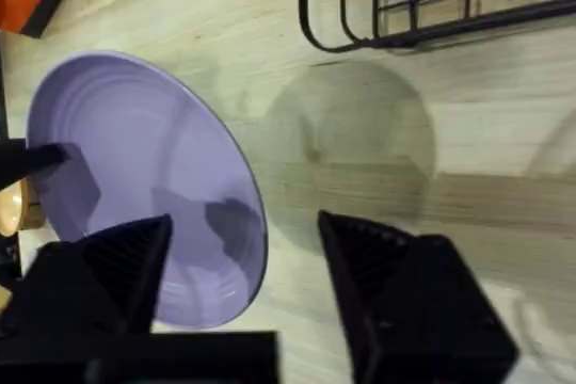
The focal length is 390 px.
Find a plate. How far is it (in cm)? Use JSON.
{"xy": [140, 181], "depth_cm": 25.1}
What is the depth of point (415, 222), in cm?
32.4
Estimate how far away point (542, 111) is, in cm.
26.3
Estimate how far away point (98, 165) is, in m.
0.258
